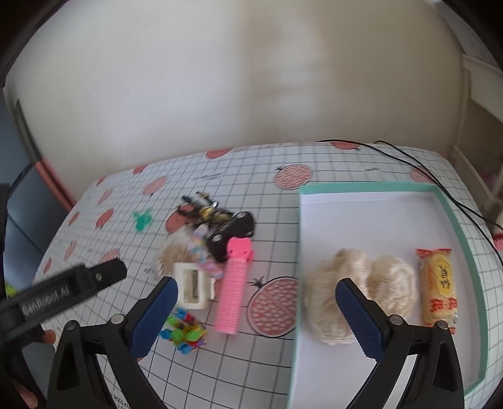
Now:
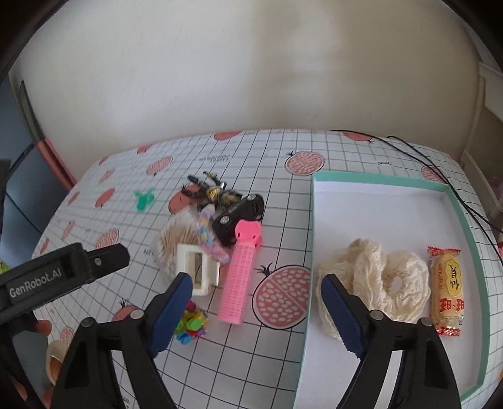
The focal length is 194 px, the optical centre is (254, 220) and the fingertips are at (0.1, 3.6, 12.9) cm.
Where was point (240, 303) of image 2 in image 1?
[234, 314]
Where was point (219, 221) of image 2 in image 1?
[211, 240]
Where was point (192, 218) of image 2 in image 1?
[187, 237]
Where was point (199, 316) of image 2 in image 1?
[197, 328]
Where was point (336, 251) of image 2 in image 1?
[323, 261]
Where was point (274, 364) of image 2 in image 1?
[269, 370]
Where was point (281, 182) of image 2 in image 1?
[270, 197]
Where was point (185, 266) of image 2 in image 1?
[183, 284]
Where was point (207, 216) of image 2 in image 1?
[199, 236]
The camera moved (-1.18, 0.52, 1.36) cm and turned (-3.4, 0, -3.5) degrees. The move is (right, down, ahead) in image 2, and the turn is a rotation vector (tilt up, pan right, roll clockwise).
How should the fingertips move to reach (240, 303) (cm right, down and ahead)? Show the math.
Match in image 1: (234, 314)
Lens distortion: too large to triangulate
Estimated depth: about 16.3 cm
Right of the camera: about -1.3 cm
Down from the camera: about 7.4 cm
From the fingertips = (right, down, depth) - fingertips = (-1.3, 7.4, 16.3) - (0.1, 3.6, 12.9) = (-1.4, 3.8, 3.4) cm
If I closed now, would that point be between the fingertips? no
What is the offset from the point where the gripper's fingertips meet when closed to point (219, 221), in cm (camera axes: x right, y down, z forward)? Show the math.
Match in image 1: (211, 240)
Lens distortion: small
Corrected for the turn = (211, 240) rotated by (3.4, 0, 3.5) degrees = (210, 226)
Disparity in x = 210 - 219 = -9 px, too small to triangulate
Estimated depth: about 20.6 cm
Right of the camera = (x - centre x) * depth / focal length = (219 - 254) * 20.6 / 194 = -3.7 cm
Down from the camera = (y - centre y) * depth / focal length = (221 - 220) * 20.6 / 194 = 0.1 cm
From the fingertips = (right, down, depth) - fingertips = (-3.7, 0.1, 20.6) - (0.1, 3.6, 12.9) = (-3.8, -3.5, 7.7) cm
If I closed now, would that point be between the fingertips? no
